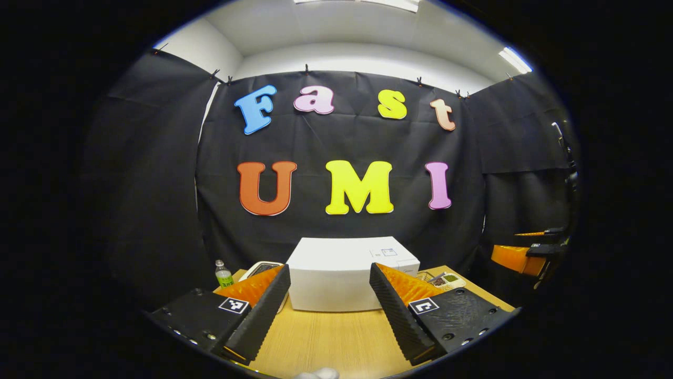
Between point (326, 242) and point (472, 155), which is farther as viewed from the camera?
point (472, 155)

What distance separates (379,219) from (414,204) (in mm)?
202

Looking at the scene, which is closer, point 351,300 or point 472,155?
point 351,300

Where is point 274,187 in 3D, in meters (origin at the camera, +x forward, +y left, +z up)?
(0.749, 0.288, 0.025)

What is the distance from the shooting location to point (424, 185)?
79.1 cm

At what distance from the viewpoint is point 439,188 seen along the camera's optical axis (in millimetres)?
788

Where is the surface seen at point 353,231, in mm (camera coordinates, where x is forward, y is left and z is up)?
(789, -84, -216)

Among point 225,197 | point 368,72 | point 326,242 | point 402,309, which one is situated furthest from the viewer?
point 368,72

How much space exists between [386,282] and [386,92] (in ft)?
3.496

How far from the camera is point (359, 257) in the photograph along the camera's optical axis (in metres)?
0.464

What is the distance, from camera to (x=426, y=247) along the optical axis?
78.6 cm

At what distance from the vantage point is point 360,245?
0.567m

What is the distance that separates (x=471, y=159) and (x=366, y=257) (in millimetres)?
934

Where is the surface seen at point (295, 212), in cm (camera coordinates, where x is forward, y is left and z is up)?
(76.0, 18.9, -11.1)

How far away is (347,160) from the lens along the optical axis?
31.40 inches

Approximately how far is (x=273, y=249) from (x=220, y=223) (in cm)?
31.1

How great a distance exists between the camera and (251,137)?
73.6 cm

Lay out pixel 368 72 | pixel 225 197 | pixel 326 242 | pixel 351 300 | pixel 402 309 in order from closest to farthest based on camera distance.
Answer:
pixel 402 309, pixel 351 300, pixel 326 242, pixel 225 197, pixel 368 72

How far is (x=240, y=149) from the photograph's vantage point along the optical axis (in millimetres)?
723

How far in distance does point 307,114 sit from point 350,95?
0.283 m

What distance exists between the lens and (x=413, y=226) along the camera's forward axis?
2.573 feet

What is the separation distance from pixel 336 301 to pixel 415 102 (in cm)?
120.8

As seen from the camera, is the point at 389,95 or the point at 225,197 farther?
the point at 389,95
